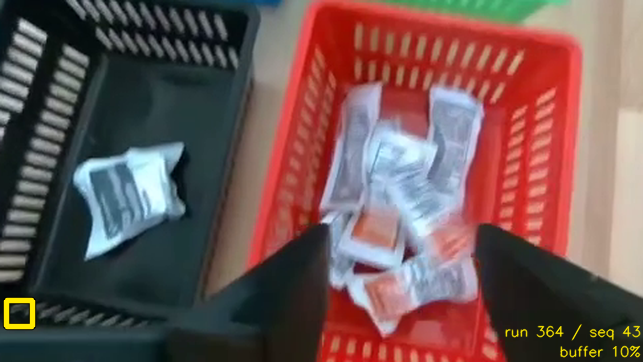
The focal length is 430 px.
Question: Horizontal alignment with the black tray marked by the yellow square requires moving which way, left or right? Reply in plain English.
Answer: To line up with the black tray marked by the yellow square, the gripper must shift left.

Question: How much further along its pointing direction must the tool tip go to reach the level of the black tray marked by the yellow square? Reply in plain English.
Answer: The black tray marked by the yellow square lies ahead of the gripper tips, along the gripper axis, by 2.2 in.

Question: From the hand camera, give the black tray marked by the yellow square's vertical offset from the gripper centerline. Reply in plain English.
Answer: Viewed through the wrist-mounted camera, the black tray marked by the yellow square is displaced vertically from the gripper's boresight by 2.6 in down.

